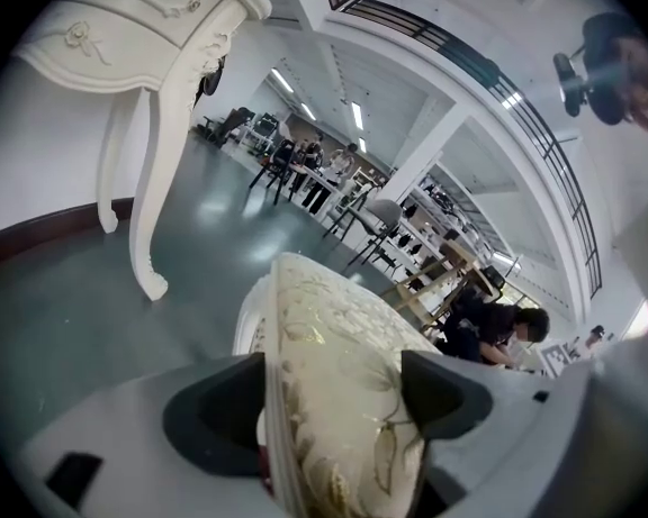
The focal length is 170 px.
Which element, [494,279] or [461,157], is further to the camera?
[461,157]

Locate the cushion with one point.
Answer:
[340,375]

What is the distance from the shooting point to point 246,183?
5.963 ft

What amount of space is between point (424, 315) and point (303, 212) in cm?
178.9

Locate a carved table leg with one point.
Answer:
(164,129)

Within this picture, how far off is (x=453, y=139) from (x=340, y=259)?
3.039 m

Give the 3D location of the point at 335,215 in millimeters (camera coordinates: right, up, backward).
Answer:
(186, 714, -2701)

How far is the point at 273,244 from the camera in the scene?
3.796ft

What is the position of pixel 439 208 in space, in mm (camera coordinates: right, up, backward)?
(1422, 653, -1810)

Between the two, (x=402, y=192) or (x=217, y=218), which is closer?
(x=217, y=218)

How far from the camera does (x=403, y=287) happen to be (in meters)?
1.212

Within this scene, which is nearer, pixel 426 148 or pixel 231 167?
pixel 426 148

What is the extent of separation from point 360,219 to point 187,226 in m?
1.343

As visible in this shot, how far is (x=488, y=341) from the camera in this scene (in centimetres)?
73.4

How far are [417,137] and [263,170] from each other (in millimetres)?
3247

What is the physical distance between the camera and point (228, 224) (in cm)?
101.7

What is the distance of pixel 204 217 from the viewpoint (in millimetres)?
909

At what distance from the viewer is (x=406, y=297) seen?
1.048 meters

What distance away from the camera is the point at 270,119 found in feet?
14.779
